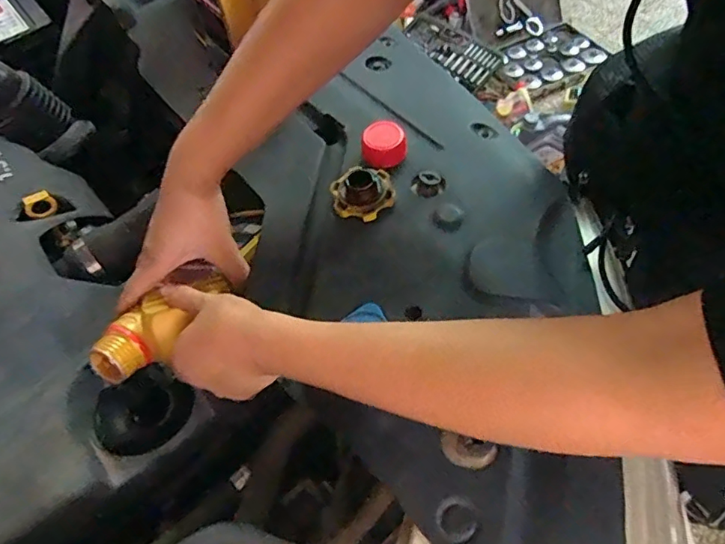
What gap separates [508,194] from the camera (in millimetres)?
510

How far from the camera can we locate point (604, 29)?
222.2cm

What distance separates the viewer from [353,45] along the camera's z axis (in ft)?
1.367

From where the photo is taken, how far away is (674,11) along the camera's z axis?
89.32 inches

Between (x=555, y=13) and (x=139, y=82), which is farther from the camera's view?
(x=555, y=13)

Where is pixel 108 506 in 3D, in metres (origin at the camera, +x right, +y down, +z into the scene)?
(-0.225, 0.208, 0.452)

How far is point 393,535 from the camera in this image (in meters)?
0.356

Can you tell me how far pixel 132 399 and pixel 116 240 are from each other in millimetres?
182

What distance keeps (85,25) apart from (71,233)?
409 mm

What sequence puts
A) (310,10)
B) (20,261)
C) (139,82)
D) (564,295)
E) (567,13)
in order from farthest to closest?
(567,13), (139,82), (20,261), (564,295), (310,10)

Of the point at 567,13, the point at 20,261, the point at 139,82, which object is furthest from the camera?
the point at 567,13

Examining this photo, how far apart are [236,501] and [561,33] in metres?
2.304

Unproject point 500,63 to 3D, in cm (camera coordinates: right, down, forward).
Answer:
(55.0, -83.1, 203.6)

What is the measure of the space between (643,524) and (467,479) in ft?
0.367

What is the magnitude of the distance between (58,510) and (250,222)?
318mm

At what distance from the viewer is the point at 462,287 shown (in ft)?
1.447

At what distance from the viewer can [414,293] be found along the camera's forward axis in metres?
0.442

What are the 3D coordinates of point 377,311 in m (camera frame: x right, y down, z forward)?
(0.012, 0.032, 0.422)

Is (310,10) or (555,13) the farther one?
(555,13)

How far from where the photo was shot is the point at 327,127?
0.563 meters

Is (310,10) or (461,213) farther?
(461,213)

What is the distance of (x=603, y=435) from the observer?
0.803ft

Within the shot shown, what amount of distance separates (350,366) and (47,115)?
695 millimetres
